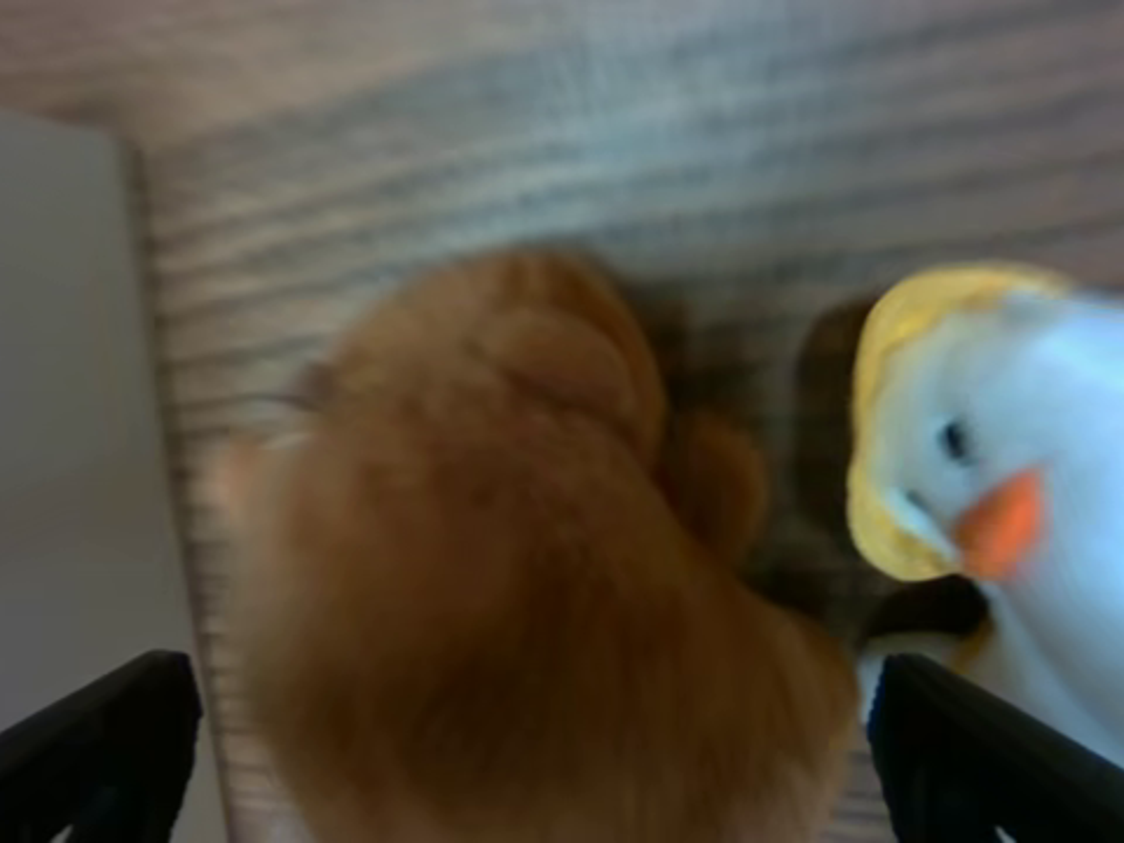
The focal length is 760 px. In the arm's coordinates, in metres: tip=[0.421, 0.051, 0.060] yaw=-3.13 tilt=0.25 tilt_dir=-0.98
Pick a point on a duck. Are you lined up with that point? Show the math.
Duck: at (1061, 471)
Spot straight below the gripper: (568, 516)
Offset right in the picture ≈ 0.067 m
Offset up in the picture ≈ 0.027 m
Picture right, in the arm's axes = (cos(yaw), sin(yaw)) = (cos(-3.13), sin(-3.13)) = (-1.000, -0.012)
Picture up, in the arm's axes = (-sin(yaw), cos(yaw)) = (0.012, -1.000)
Move = offset right × picture right + offset up × picture up = 0.067 × (-1.000, -0.012) + 0.027 × (0.012, -1.000) = (-0.067, -0.028) m
Target = tip + move = (0.421, 0.051) + (-0.067, -0.028) = (0.354, 0.023) m
Length of the move = √((-0.067)² + (-0.028)²) = 0.073 m
Lined up (within 0.02 m)? 0.073 ≥ 0.02, so no
